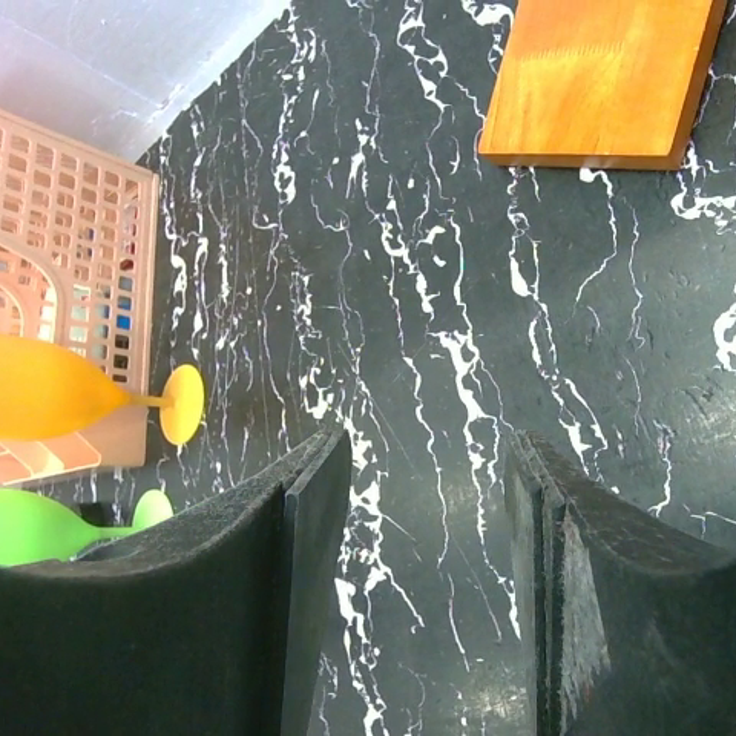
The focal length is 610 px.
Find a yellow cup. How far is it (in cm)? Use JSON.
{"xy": [29, 390], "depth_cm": 43.1}
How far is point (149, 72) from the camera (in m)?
0.631
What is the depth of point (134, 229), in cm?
62.8
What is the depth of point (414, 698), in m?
0.359
